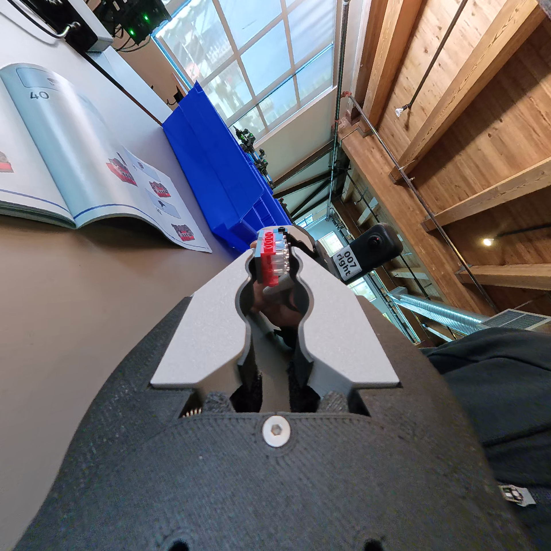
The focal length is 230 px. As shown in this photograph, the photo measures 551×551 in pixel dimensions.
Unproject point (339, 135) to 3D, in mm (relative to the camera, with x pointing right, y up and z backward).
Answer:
(1385, 3014, -4990)

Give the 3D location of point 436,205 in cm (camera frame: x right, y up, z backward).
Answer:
(304.7, 132.2, -437.2)

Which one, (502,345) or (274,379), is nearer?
(274,379)

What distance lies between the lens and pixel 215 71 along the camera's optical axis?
9.275ft

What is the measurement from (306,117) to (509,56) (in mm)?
2877

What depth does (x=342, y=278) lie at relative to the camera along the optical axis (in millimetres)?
309

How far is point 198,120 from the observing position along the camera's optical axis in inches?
15.74

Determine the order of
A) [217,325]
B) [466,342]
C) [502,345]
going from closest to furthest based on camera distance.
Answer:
[217,325]
[502,345]
[466,342]

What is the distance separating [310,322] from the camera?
83mm

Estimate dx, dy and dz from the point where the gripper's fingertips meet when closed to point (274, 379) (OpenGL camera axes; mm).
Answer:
(-1, -141, -126)

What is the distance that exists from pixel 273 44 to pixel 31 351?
403.2 centimetres

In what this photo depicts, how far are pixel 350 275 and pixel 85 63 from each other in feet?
1.415

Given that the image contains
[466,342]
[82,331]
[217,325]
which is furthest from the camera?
[466,342]

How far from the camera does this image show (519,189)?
243.1 centimetres

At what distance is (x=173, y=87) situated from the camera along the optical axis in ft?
8.254

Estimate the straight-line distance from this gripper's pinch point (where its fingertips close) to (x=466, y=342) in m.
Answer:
0.355

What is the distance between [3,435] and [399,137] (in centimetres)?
549.3

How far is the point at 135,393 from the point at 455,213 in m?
4.654

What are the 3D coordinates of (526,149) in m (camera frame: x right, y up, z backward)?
(2.666, 1.334, -2.455)

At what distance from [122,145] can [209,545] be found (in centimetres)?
33.3

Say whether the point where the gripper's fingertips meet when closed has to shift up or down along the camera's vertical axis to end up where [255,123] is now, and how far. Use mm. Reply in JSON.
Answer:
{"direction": "up", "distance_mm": 2560}

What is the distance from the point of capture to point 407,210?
4.741 metres

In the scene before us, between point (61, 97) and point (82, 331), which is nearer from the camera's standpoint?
point (82, 331)

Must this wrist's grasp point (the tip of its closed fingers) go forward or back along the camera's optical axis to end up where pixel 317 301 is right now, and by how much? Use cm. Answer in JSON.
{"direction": "back", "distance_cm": 6.1}

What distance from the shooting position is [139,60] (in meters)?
2.223

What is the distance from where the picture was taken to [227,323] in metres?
0.082

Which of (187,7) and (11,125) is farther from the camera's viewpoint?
(187,7)
